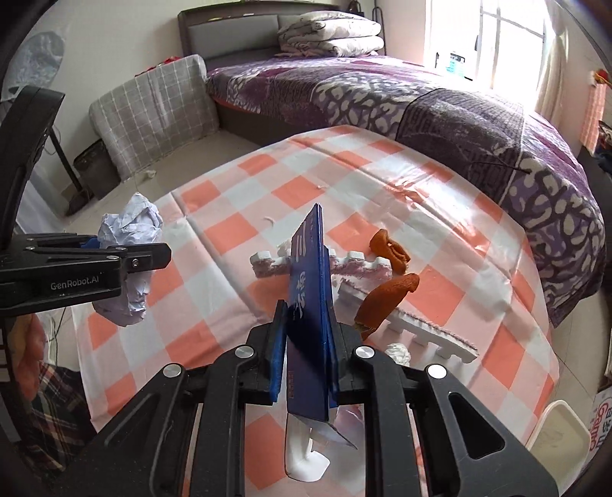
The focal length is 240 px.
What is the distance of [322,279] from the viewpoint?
0.356 ft

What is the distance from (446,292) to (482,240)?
4.30 inches

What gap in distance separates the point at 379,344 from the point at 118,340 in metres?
0.286

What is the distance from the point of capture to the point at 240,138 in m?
1.085

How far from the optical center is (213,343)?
0.200m

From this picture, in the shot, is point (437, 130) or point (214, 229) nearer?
point (214, 229)

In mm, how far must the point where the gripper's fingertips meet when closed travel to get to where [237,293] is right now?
127

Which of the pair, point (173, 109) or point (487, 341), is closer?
point (487, 341)

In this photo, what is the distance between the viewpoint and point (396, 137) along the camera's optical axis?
0.448 metres

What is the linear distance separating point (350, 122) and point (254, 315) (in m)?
0.514

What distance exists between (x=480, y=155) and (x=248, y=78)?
2.892 ft

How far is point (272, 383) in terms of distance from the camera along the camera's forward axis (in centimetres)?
6.8

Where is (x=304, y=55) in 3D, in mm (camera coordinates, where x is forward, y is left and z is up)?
(1253, 11, 1381)

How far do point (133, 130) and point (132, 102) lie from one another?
15.5 centimetres

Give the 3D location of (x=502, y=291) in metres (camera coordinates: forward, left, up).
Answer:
(0.197, -0.225, -0.048)

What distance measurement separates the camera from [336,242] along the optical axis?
27.0 cm

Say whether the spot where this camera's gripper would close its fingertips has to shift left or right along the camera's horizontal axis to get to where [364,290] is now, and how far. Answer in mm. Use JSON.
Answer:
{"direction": "right", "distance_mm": 50}

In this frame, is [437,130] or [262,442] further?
[437,130]

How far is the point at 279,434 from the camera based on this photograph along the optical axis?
146 millimetres

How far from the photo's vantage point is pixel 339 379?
0.225 feet

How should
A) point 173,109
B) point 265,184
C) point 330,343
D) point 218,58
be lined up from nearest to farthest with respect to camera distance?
1. point 330,343
2. point 265,184
3. point 173,109
4. point 218,58

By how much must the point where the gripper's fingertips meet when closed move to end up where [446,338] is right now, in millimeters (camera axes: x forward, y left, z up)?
(35, -118, -39)

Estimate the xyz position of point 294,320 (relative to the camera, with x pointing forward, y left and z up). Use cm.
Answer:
(11.6, 0.6, -3.6)

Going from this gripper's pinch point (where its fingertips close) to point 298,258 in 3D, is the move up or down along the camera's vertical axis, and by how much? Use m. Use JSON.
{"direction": "up", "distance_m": 0.031}

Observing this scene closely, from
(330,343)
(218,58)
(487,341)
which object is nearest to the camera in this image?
(330,343)

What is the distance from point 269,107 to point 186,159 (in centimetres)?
54.8

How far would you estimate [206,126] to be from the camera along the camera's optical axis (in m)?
1.126
